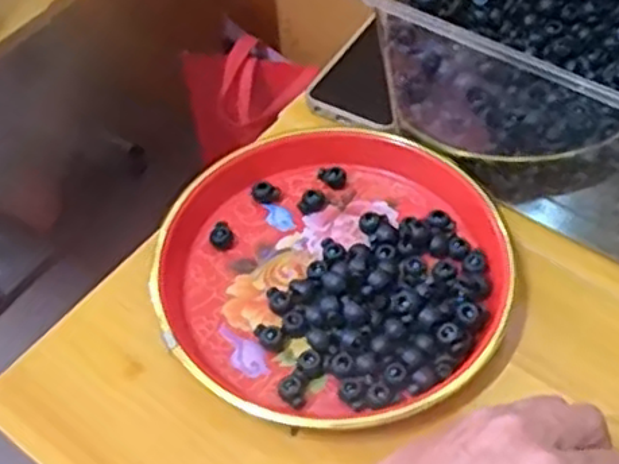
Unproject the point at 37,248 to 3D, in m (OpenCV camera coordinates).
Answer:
(-0.369, 0.023, 1.085)

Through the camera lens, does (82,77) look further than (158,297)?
Yes

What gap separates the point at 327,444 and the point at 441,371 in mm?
77

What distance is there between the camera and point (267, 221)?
0.549 metres

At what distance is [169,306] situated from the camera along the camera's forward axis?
490mm

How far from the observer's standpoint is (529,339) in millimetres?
489

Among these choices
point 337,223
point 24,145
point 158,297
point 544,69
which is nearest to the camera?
point 544,69

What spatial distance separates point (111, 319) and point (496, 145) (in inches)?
10.39

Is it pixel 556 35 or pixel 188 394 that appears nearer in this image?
pixel 188 394

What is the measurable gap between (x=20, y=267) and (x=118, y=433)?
677 millimetres

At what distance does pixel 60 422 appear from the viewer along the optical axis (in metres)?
0.468

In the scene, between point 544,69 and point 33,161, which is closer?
point 544,69

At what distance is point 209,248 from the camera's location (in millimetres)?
532

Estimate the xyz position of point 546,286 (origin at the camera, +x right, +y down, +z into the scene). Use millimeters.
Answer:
(149, 34, 507)

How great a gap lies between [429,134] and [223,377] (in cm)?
21.1

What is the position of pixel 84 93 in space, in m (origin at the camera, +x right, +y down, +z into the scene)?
(-0.289, -0.177, 1.027)

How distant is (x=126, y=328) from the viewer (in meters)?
0.493

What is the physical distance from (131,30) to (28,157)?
209 mm

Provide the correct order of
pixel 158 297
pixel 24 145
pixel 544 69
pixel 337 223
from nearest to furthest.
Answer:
pixel 544 69, pixel 158 297, pixel 337 223, pixel 24 145

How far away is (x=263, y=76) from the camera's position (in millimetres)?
929

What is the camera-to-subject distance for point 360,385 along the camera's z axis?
1.518 ft

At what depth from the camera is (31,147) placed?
40.25 inches

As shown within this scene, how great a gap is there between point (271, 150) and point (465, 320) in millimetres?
179
